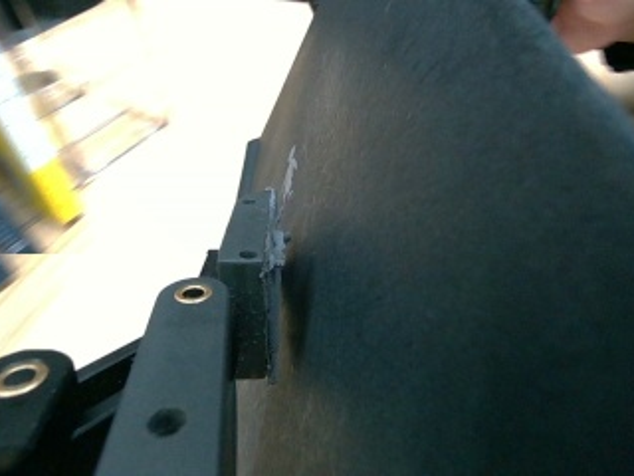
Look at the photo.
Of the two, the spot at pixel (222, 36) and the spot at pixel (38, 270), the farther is the spot at pixel (222, 36).
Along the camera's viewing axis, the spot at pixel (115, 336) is 20.1 cm out.
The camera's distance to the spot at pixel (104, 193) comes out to 27.2 cm.
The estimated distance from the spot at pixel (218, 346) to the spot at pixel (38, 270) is 21.4 cm.
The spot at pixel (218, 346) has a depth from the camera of 6.5 cm.
